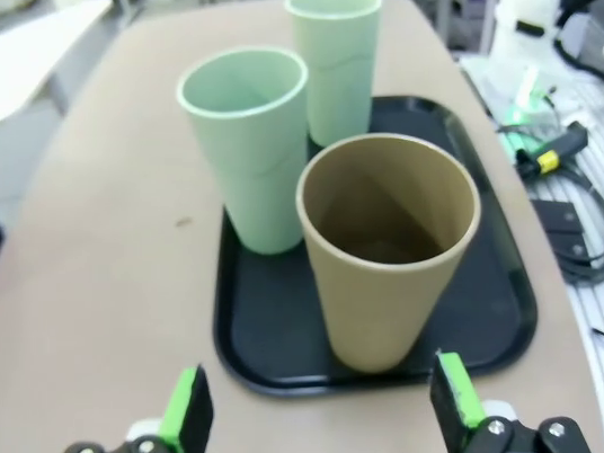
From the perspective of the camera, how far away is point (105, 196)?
43.1 cm

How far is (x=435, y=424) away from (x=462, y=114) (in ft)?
1.20

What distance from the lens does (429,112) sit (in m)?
0.47

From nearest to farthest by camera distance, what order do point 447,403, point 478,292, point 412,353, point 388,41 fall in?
point 447,403
point 412,353
point 478,292
point 388,41

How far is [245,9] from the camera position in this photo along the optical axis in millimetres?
726

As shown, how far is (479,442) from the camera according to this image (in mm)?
82

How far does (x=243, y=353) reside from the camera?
30.9 centimetres

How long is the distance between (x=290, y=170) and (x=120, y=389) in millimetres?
221

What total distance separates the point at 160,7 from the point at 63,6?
3.787 ft

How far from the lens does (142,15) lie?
3.05 metres

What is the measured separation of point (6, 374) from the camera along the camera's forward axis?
0.30 m

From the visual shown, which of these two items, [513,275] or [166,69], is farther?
[166,69]

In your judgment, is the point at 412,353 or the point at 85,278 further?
the point at 85,278

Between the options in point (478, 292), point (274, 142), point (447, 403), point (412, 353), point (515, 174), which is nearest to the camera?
point (447, 403)

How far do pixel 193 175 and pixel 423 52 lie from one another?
0.39 meters

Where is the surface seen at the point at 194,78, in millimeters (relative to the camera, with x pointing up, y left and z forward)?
(106, 76, 274)

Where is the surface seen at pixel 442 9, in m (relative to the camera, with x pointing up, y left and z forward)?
(1.181, -0.769, 1.947)

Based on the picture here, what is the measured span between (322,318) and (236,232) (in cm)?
11.6

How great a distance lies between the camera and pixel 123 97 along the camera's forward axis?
22.10 inches

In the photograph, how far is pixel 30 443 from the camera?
0.26 m

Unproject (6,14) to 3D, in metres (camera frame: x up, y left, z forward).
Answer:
(2.881, 3.916, 3.949)

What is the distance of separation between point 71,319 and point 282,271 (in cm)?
20.4

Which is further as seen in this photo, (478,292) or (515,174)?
(515,174)
